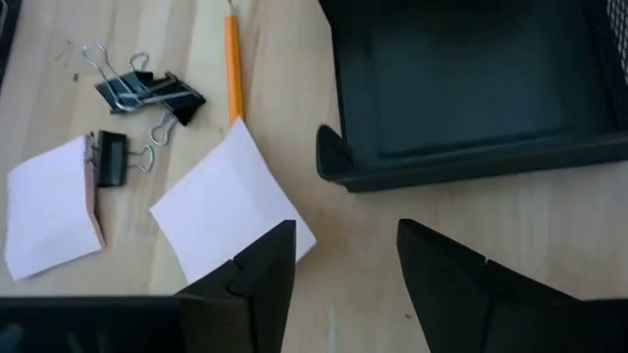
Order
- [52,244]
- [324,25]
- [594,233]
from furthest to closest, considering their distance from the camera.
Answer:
[52,244] → [324,25] → [594,233]

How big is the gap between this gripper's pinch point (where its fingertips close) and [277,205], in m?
0.05

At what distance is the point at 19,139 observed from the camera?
233 millimetres

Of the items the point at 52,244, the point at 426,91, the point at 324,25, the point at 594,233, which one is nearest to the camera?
the point at 594,233

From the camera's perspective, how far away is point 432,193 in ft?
0.43

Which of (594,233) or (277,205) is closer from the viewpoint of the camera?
(594,233)

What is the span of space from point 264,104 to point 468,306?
0.13 meters

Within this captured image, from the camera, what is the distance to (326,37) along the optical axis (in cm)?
15.9

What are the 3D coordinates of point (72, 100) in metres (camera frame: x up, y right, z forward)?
(0.054, -0.169, 0.219)

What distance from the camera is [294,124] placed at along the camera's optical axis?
158mm

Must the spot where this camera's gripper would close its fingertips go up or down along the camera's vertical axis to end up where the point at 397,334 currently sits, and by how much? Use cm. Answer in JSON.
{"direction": "down", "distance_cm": 4.5}

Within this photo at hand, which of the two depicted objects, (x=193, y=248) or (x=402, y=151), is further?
(x=193, y=248)

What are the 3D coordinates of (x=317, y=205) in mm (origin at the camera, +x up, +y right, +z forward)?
(-12, 1, 147)

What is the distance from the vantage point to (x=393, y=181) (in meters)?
0.13

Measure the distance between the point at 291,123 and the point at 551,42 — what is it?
4.45 inches

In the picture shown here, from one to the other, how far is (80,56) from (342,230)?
0.735 feet

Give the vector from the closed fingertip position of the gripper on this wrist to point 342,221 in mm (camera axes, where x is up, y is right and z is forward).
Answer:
(0, 2, 33)

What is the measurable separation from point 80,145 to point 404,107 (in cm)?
19.9

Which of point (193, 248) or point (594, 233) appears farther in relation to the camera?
point (193, 248)

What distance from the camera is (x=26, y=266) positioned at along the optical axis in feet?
0.67

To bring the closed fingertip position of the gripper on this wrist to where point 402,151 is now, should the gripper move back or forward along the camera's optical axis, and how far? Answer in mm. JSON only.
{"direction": "forward", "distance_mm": 28}

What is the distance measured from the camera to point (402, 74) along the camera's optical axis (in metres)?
0.14

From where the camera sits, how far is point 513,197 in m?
0.12

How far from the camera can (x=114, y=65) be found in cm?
20.9

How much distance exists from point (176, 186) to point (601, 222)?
18.7cm

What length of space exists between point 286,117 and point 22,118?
218mm

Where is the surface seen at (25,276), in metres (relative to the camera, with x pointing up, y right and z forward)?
(-0.063, -0.188, 0.204)
